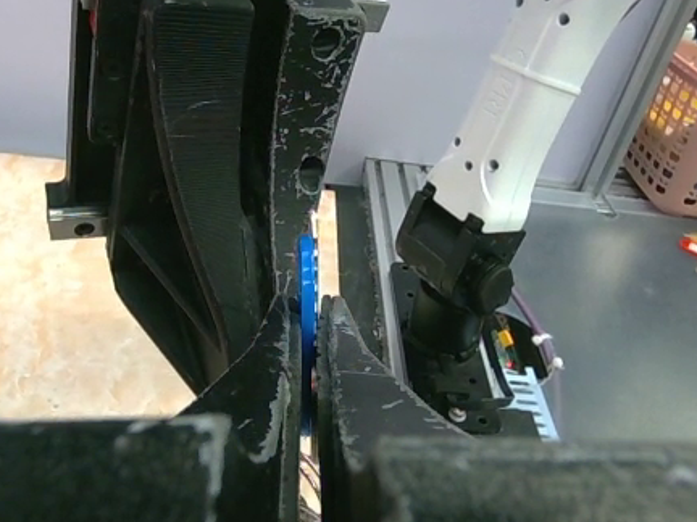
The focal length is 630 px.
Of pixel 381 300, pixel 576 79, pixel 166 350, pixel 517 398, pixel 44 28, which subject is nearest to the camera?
pixel 166 350

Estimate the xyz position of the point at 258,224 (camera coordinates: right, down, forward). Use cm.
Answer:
(-2.3, -0.9, 15.7)

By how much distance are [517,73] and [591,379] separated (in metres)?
0.296

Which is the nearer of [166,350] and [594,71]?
[166,350]

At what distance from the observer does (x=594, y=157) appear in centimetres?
80.9

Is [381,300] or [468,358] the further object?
[381,300]

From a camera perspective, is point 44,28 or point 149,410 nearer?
point 149,410

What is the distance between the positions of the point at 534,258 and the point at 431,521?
695 millimetres

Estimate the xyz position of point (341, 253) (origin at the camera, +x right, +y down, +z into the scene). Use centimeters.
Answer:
(-0.8, -0.8, 66.7)

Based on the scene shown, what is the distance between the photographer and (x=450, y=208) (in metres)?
0.458

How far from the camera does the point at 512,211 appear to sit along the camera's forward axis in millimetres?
448

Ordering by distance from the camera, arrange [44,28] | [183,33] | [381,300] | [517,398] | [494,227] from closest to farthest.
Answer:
[183,33], [494,227], [517,398], [381,300], [44,28]

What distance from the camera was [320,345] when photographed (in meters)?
0.116

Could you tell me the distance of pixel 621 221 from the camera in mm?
788

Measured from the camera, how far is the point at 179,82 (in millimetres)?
132

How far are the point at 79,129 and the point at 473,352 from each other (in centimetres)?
43.8

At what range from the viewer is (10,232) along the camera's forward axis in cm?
58.9

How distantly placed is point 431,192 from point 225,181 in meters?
0.337

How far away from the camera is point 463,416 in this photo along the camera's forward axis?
1.639ft

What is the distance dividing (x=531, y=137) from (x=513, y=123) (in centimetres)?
1.6

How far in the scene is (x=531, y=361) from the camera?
1.885 ft

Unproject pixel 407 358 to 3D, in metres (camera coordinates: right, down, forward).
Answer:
(0.049, 0.082, 0.540)

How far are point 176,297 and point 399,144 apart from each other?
65.9 centimetres
